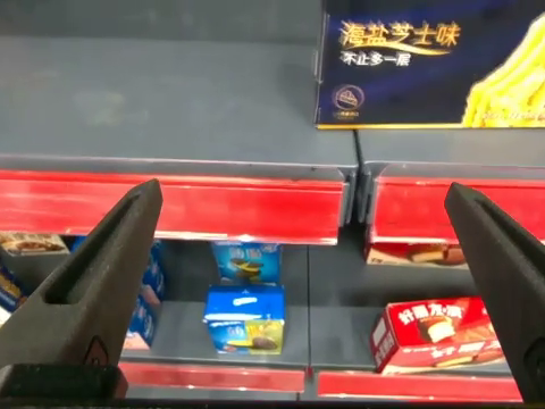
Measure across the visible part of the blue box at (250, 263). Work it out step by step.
Actual span: about 9.6 cm
Edges: (217, 263), (279, 263)
Apparent span = 279 - 217 = 62 px
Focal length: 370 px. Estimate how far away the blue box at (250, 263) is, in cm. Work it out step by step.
Distance from the camera = focal length * actual span / apparent span = 370 * 9.6 / 62 = 57.3 cm
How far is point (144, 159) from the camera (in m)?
0.22
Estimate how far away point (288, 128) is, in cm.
23.4
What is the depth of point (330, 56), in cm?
19.5
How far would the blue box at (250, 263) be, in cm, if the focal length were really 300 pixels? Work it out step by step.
Distance from the camera = focal length * actual span / apparent span = 300 * 9.6 / 62 = 46.5 cm
